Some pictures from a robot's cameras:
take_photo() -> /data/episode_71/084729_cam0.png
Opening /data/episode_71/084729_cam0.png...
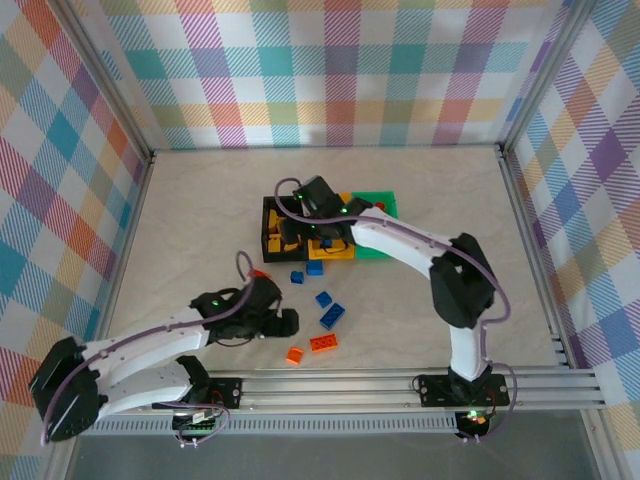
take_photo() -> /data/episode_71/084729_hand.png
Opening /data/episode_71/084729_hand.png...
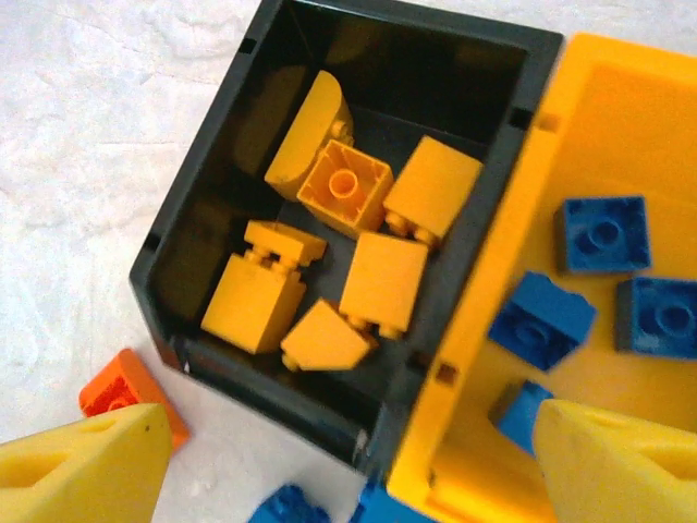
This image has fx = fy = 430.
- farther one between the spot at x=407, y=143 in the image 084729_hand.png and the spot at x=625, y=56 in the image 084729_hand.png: The spot at x=407, y=143 in the image 084729_hand.png.
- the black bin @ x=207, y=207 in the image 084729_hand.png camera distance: 18.3 centimetres.
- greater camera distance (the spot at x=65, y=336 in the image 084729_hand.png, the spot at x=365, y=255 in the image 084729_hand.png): The spot at x=65, y=336 in the image 084729_hand.png.
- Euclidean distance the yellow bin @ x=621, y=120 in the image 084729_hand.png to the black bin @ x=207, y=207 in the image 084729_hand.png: 16.7 centimetres.
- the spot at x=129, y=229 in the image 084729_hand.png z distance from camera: 26.7 centimetres.
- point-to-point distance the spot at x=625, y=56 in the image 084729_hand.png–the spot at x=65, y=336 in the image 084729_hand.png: 31.4 centimetres.
